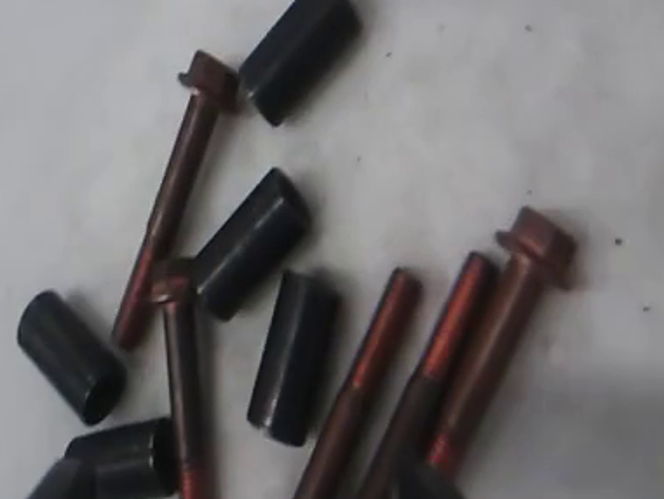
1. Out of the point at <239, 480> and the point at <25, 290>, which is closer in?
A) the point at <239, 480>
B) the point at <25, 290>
A) the point at <239, 480>
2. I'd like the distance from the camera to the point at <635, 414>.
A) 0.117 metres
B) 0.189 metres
B) 0.189 metres
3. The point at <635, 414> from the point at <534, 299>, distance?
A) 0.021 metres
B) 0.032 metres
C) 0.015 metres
B) 0.032 metres
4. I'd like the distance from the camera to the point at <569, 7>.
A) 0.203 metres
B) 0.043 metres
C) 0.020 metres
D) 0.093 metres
A) 0.203 metres
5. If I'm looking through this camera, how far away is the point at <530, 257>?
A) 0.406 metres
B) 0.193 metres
B) 0.193 metres
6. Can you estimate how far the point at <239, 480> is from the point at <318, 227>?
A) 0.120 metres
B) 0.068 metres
B) 0.068 metres
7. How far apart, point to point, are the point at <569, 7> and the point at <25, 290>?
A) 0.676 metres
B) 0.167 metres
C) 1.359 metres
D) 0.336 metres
B) 0.167 metres
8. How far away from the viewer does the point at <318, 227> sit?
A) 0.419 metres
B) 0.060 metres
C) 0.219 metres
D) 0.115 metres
C) 0.219 metres
